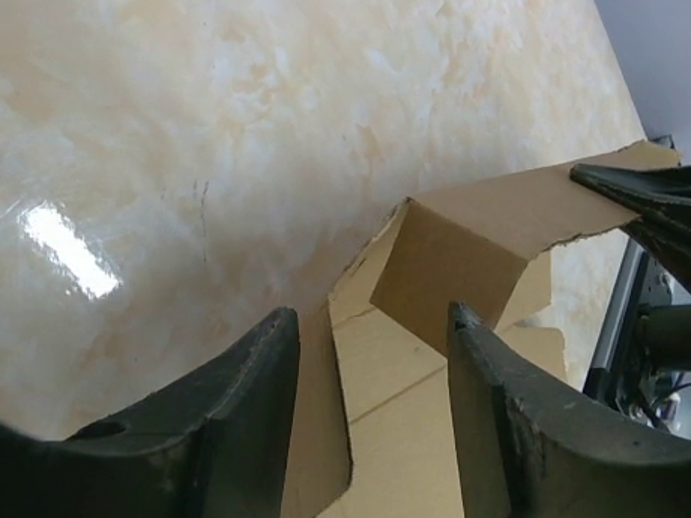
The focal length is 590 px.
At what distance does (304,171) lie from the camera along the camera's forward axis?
0.917 feet

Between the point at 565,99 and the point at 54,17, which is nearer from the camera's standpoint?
the point at 54,17

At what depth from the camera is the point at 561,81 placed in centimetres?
51.1

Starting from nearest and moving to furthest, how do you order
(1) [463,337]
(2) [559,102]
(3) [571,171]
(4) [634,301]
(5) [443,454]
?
(1) [463,337], (3) [571,171], (5) [443,454], (2) [559,102], (4) [634,301]

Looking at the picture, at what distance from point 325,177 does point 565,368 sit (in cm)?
27.1

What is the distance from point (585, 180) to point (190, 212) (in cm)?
16.5

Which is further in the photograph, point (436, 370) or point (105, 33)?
point (436, 370)

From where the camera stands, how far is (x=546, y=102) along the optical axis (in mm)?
482

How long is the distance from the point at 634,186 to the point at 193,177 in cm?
17.8

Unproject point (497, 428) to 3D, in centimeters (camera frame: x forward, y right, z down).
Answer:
(8.5, 2.2, 2.5)

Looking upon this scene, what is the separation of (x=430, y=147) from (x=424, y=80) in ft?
0.141

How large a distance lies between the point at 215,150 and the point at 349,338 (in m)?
0.105

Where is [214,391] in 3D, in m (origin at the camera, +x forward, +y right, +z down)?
(0.092, -0.020, 0.020)

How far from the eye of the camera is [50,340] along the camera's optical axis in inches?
7.58

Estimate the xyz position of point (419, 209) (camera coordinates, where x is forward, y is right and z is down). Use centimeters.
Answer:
(18.9, 2.4, -1.6)

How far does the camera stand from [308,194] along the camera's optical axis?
280mm

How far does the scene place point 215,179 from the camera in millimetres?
244

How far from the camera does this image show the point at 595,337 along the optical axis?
1.632 feet

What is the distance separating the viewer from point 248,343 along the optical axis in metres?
0.116

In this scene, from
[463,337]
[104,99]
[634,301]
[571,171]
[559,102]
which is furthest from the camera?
[634,301]

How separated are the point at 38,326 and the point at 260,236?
0.096 m

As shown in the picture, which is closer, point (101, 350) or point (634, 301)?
point (101, 350)

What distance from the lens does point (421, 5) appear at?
1.208 feet
